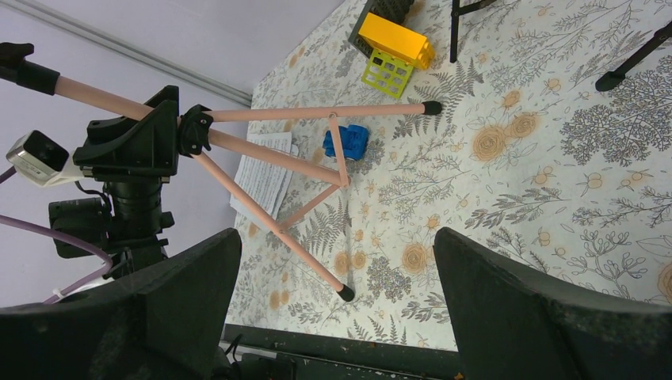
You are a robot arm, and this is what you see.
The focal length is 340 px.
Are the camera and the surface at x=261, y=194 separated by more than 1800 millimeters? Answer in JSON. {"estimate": false}
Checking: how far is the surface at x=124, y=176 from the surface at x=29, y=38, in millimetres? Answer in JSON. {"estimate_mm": 710}
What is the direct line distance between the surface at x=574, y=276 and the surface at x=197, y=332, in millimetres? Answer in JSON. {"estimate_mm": 331}
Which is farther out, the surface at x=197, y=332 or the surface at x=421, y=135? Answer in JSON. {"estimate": "surface at x=421, y=135"}
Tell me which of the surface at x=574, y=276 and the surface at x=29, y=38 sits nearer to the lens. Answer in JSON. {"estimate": "surface at x=574, y=276"}
